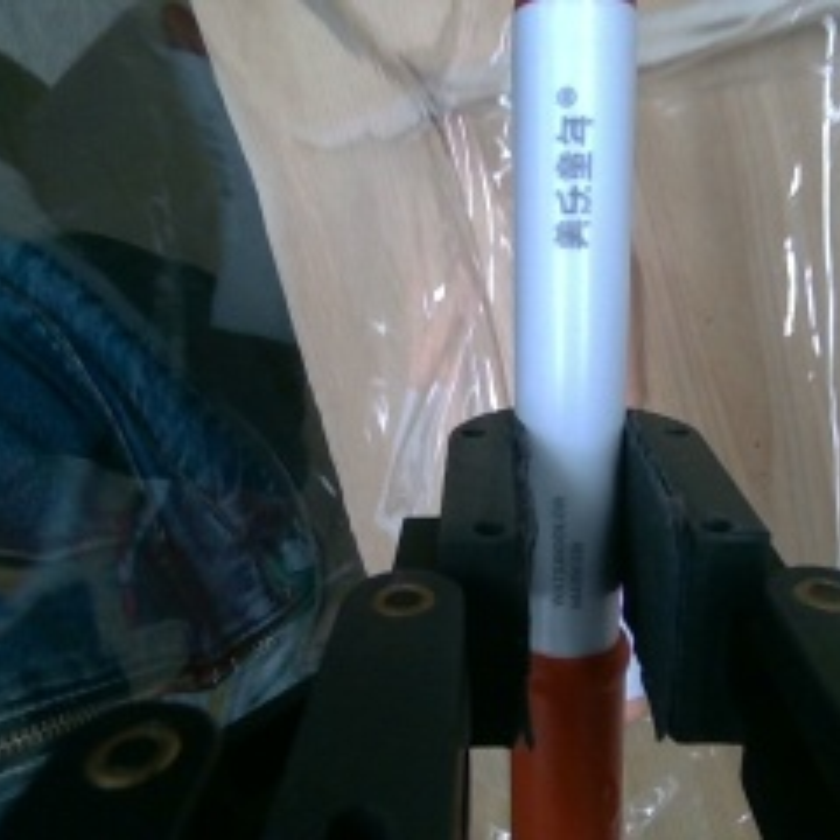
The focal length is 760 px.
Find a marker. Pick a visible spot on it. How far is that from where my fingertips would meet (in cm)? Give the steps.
Where the fingertips would meet: at (562, 464), depth: about 11.2 cm
Marker: at (572, 64), depth: about 9.3 cm
Ahead = object depth - fingertip depth = 9.3 - 11.2 = -1.9 cm
Right of the fingertips: about 0.0 cm
Down from the fingertips: about -5.0 cm
Straight-line distance = sqrt(ahead^2 + right^2 + down^2) = sqrt((-1.9)^2 + 0.0^2 + (-5.0)^2) = 5.3 cm
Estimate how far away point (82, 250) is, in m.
0.31
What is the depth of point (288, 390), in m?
0.30
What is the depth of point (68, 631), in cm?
21.7
